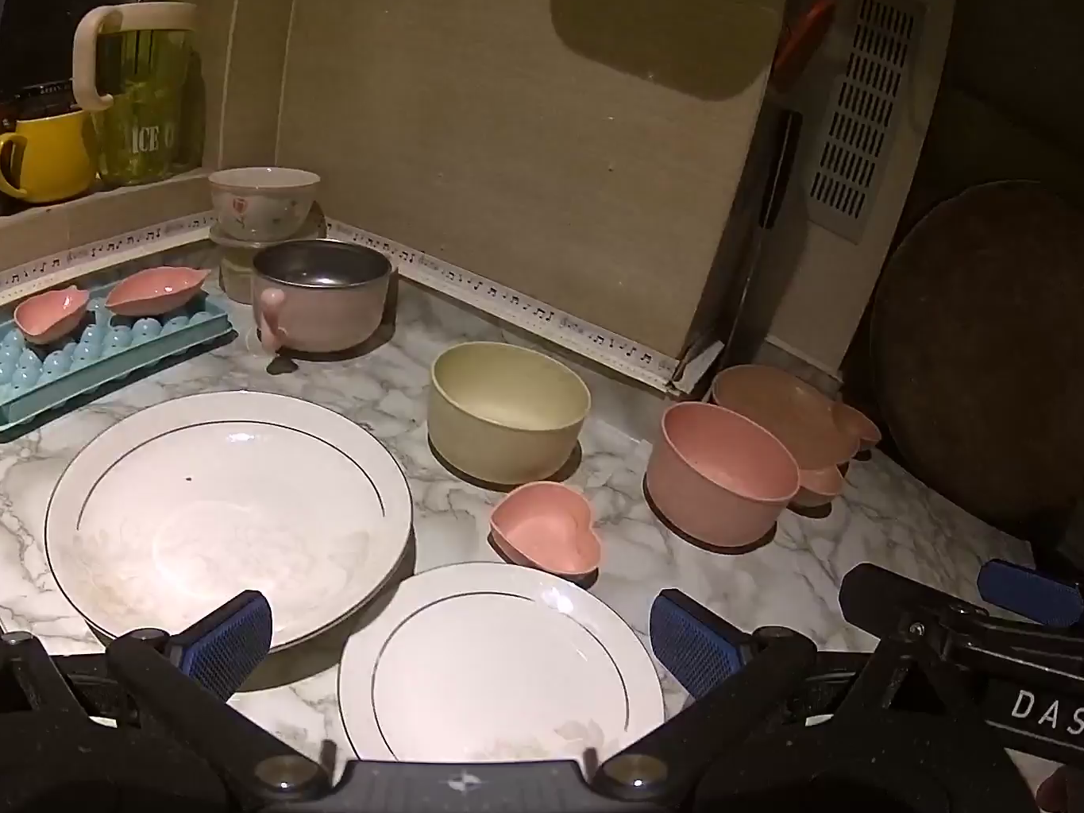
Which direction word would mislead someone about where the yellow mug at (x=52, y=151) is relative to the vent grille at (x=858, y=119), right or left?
right
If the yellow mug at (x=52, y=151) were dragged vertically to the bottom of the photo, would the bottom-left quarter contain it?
yes
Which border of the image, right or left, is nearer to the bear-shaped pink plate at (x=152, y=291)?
left
